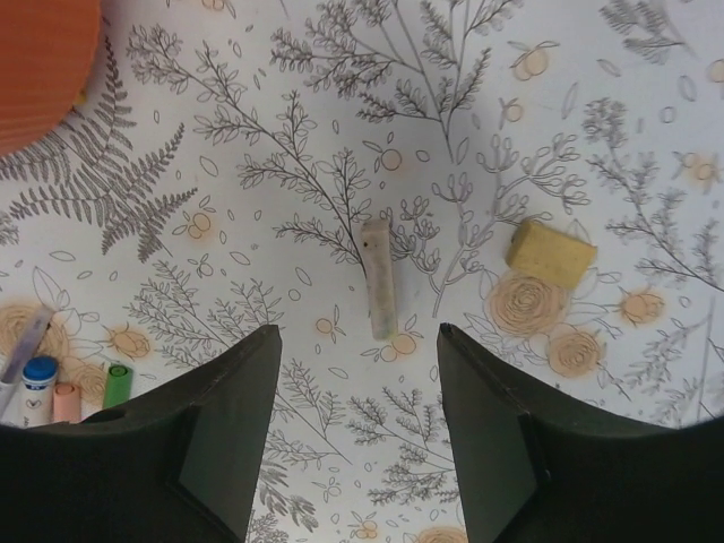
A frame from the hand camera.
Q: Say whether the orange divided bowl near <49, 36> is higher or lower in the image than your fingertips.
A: higher
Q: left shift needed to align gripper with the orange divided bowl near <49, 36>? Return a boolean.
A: true
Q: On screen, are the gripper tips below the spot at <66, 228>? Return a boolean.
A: true
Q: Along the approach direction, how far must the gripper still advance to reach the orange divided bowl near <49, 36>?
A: 2.6 in
